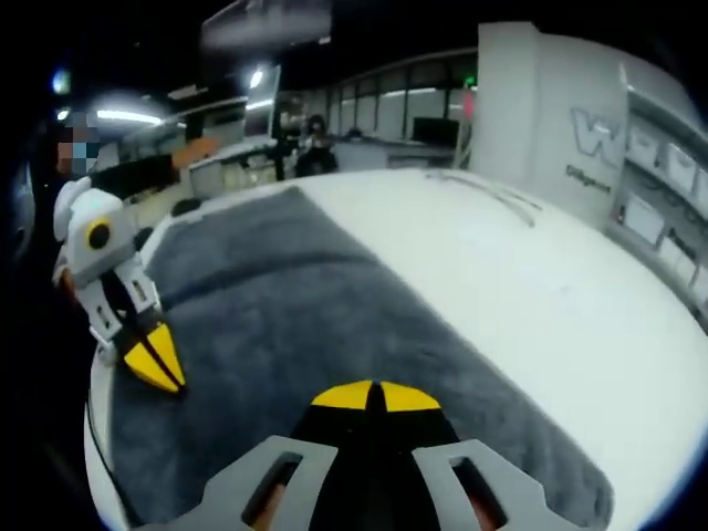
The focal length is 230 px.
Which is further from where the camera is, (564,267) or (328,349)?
(564,267)

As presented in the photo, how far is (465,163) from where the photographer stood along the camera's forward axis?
2.39m

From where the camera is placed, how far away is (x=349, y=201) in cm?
47.3

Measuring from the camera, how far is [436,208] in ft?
1.51

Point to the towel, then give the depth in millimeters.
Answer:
[321,332], 186 millimeters

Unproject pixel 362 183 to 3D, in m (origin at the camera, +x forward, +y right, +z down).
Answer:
(0.617, -0.015, -0.256)

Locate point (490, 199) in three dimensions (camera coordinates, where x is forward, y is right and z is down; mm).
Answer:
(583, 350, -217)

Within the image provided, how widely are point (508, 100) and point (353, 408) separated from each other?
292.6 cm

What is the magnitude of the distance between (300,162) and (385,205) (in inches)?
116.37

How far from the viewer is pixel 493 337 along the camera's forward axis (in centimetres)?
18.5

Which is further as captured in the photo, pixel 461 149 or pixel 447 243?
pixel 461 149

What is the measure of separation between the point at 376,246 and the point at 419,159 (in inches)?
88.81

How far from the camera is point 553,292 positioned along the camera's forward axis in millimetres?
242

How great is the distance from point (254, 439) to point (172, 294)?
0.21 metres

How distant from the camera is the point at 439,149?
223.3 cm

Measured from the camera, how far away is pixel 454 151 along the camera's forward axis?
236.6 centimetres

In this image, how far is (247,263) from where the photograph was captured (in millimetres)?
266

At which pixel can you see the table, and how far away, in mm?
(531,288), 248 mm

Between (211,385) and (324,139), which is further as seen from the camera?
(324,139)
